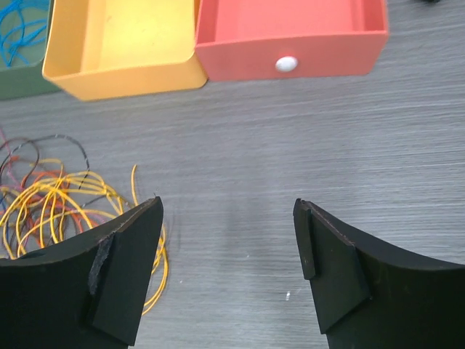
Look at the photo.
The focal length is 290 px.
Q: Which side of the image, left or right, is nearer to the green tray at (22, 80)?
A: Left
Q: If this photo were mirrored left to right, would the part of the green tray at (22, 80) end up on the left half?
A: No
